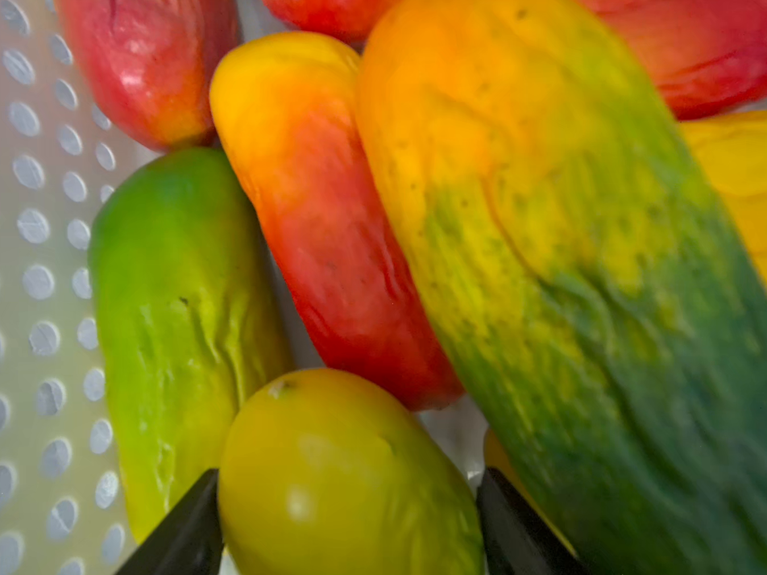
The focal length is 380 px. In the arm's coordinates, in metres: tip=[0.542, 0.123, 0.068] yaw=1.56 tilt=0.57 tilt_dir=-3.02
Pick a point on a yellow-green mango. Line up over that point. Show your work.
Yellow-green mango: at (337, 527)
Where the gripper would land: (356, 489)
Offset right in the picture ≈ -0.001 m
Offset up in the picture ≈ 0.006 m, ignoring height (the point only appears below the landing spot because of the viewpoint)
Picture right, in the arm's axes = (cos(yaw), sin(yaw)) = (cos(1.56), sin(1.56)) = (0.011, 1.000)
Picture up, in the arm's axes = (-sin(yaw), cos(yaw)) = (-1.000, 0.011)
Move = offset right · picture right + offset up · picture up = -0.001 · (0.011, 1.000) + 0.006 · (-1.000, 0.011) = (-0.006, -0.001) m
Target = tip + move = (0.542, 0.123) + (-0.006, -0.001) = (0.536, 0.122) m
Length of the move = √((-0.006)² + (-0.001)²) = 0.006 m
Lined up to begin with (within 0.02 m)? 0.006 < 0.02, so yes
